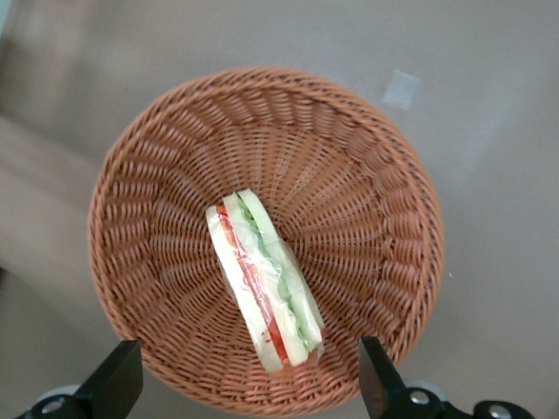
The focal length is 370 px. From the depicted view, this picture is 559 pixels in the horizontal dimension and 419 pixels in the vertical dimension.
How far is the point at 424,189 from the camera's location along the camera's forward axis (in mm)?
283

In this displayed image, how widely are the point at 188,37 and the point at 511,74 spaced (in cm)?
28.8

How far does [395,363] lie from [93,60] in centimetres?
38.2

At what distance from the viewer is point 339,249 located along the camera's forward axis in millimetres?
338

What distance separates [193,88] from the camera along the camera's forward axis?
0.286m

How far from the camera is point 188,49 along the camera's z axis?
33.6 cm

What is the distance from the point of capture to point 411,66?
325 millimetres

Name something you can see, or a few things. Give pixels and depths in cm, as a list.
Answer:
- sandwich [265, 281]: 26.9 cm

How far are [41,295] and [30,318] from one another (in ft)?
0.098

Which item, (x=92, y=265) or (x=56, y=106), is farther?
(x=56, y=106)

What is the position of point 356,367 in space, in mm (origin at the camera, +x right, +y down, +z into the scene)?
(66, 136, 319)

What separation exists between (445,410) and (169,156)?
0.955 feet

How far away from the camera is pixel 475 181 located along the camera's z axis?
1.098 feet

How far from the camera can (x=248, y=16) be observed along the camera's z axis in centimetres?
32.9

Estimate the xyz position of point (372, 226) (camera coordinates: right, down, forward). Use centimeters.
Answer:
(8.4, 1.5, 33.4)

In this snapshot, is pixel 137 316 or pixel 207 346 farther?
pixel 207 346

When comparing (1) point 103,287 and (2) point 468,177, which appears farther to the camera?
(2) point 468,177

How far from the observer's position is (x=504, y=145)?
1.078 ft
